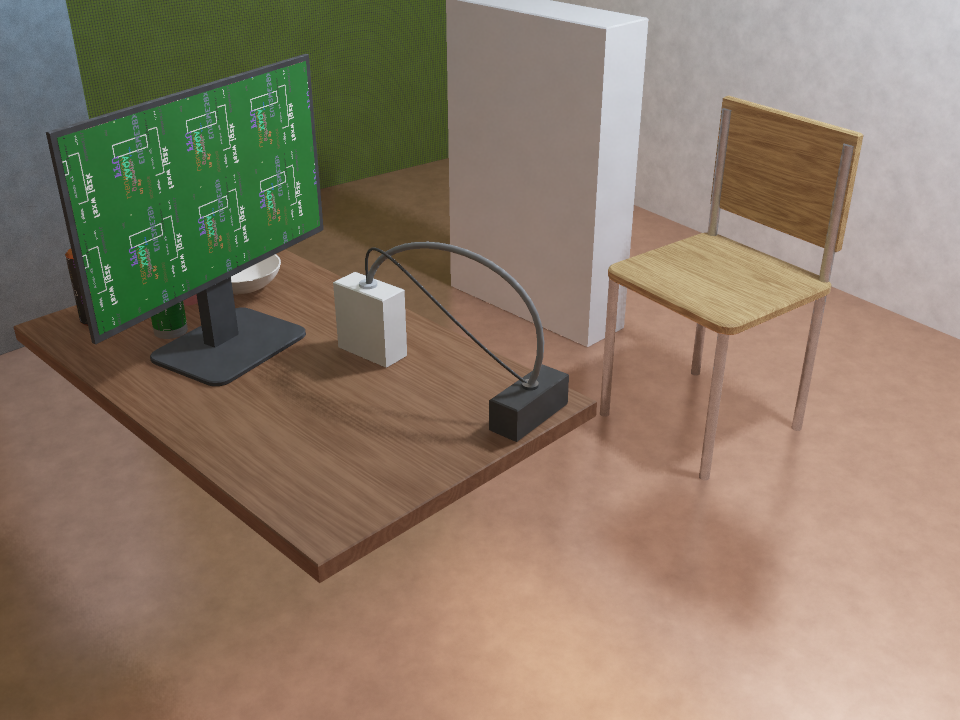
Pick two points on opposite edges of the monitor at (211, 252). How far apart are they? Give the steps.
Real size: about 44.0 cm
Edge pixels: (177, 93), (239, 376)
Size in the image = sqrt((239 - 177)^2 + (376 - 93)^2) = 290 px
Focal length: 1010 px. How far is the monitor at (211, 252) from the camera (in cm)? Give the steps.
Depth = focal length * real size / size in the image = 1010 * 44.0 / 290 = 153.2 cm
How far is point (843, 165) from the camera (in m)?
2.46
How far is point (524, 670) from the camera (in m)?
2.08
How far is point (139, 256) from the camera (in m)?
1.48
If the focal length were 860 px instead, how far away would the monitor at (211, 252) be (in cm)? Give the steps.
Depth = focal length * real size / size in the image = 860 * 44.0 / 290 = 130.5 cm
